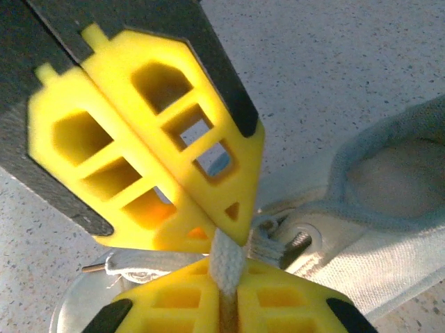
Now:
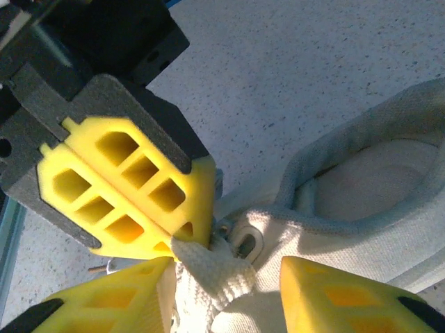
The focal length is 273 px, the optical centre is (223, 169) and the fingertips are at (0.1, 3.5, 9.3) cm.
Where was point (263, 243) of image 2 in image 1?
[321, 244]
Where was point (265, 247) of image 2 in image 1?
[325, 249]
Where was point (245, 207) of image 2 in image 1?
[283, 200]
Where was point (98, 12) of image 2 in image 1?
out of view
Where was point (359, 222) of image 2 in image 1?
[418, 220]
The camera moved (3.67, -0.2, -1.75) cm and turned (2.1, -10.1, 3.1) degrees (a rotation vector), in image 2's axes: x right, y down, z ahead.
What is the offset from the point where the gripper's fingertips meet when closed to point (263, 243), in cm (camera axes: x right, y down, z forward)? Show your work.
Match in image 1: (321, 244)
Lens distortion: small
With the camera's turn undone = (321, 244) rotated by (-2.1, 10.1, -3.1) degrees = (386, 255)
Disparity in x = 386 − 263 = 123 px
Pixels from centre = 386 − 223 = 163 px
Depth = (focal length × move right − pixels from centre × move ahead) / disparity = (273 × 3.67 − 163 × (-1.75)) / 123 = (1001.91 − (-285.25)) / 123 = 1287.16 / 123 = 10.5 cm
Right of the camera = (x − centre x) × depth / focal length = (263 − 223) × 10.5 / 273 = 1.5 cm
Down from the camera = (y − centre y) × depth / focal length = (243 − 169) × 10.5 / 273 = 2.8 cm
From the fingertips = (right, down, depth) − fingertips = (1.5, 2.8, 10.5) − (0.1, 3.5, 9.3) = (1.4, -0.7, 1.2) cm
Between the fingers? maybe
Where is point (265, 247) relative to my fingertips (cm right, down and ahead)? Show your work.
Match in image 1: (325, 249)
Lens distortion: small
With the camera's turn undone = (325, 249) rotated by (-2.1, 10.1, -3.1) degrees = (391, 260)
Disparity in x = 391 − 265 = 126 px
Pixels from centre = 391 − 223 = 168 px
Depth = (focal length × move right − pixels from centre × move ahead) / disparity = (273 × 3.67 − 168 × (-1.75)) / 126 = (1001.91 − (-294)) / 126 = 1295.91 / 126 = 10.3 cm
Right of the camera = (x − centre x) × depth / focal length = (265 − 223) × 10.3 / 273 = 1.6 cm
Down from the camera = (y − centre y) × depth / focal length = (247 − 169) × 10.3 / 273 = 2.9 cm
From the fingertips = (right, down, depth) − fingertips = (1.6, 2.9, 10.3) − (0.1, 3.5, 9.3) = (1.5, -0.6, 1.0) cm
Between the fingers? maybe
